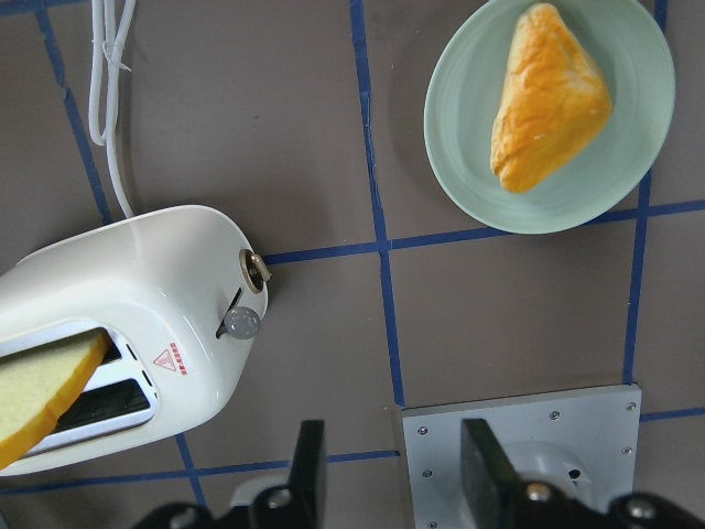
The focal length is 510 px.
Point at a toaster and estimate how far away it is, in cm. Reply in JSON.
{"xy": [170, 280], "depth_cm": 33.3}
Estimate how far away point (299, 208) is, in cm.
45.8
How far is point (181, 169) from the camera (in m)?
0.443
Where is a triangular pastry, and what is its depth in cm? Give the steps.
Pixel: (556, 104)
Opposite edges: (538, 183), (571, 32)
Apparent size = √((571 − 538)² + (183 − 32)²) = 155 px
Actual size ≈ 11.3 cm
Depth = focal length × actual size / apparent size = 510 × 11.3 / 155 = 37.2 cm
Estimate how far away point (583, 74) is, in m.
0.371
